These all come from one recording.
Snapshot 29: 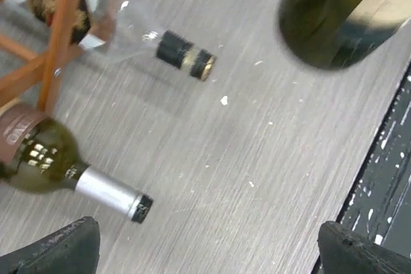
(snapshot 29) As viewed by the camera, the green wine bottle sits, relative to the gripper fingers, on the right.
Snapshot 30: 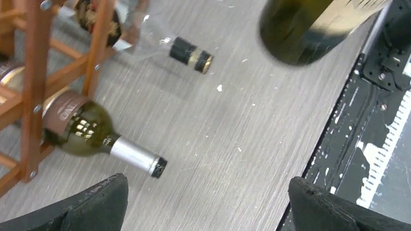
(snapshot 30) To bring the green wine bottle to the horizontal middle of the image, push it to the left.
